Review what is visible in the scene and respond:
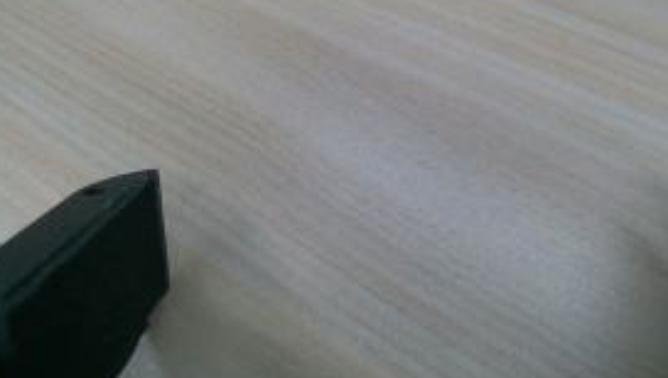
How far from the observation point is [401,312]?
4.40 inches

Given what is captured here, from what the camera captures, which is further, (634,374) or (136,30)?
(136,30)

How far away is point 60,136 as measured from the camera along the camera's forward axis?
134mm

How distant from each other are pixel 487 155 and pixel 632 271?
0.039 meters

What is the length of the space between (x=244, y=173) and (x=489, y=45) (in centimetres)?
7.0

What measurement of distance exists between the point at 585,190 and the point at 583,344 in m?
0.034

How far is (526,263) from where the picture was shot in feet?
0.371

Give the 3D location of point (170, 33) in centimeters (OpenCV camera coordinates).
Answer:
(-4.4, -4.3, 14.5)

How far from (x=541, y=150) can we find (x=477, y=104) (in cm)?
1.9

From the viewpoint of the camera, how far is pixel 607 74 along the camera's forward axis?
12.8 cm

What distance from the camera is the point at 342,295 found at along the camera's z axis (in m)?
0.114

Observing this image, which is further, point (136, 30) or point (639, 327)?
point (136, 30)

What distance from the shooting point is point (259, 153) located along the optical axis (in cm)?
12.8

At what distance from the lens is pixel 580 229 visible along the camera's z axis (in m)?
0.115

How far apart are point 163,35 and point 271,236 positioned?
0.216 ft

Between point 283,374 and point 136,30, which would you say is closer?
point 283,374

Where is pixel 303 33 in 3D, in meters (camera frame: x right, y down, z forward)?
(-0.008, -0.042, 0.140)

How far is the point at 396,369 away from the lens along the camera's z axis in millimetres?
108

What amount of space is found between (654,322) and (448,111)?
0.205 ft

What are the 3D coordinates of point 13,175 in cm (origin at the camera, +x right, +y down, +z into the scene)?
(-7.6, -0.3, 13.1)

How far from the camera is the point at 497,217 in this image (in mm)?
117
